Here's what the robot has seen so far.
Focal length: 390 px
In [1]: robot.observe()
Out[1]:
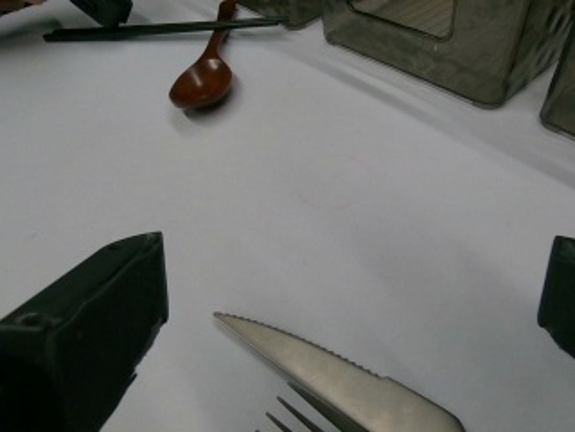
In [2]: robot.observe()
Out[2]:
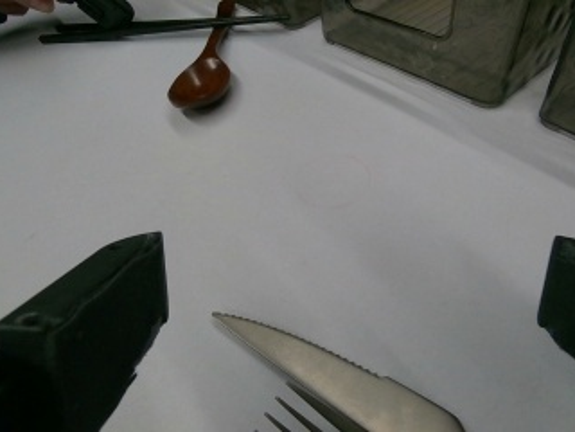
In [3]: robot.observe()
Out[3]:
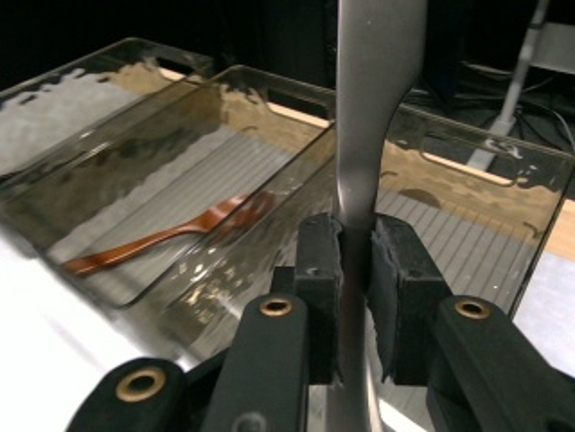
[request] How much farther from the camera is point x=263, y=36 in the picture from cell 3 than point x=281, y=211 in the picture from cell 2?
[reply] 136.1 cm
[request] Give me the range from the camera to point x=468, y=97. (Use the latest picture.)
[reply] 166.9 cm
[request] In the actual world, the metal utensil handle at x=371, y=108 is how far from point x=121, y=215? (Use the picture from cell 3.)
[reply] 34.0 cm
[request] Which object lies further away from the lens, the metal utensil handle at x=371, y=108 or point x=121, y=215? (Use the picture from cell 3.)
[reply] point x=121, y=215
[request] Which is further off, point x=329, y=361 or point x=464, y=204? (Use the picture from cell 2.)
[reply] point x=464, y=204
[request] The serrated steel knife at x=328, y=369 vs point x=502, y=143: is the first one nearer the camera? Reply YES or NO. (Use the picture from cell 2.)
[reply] YES
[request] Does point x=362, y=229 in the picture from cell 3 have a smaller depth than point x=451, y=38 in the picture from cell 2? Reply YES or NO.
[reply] YES
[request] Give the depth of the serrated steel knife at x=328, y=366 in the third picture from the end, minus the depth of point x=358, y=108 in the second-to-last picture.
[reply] -9.5 cm
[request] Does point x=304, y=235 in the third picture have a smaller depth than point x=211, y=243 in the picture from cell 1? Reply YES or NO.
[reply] YES
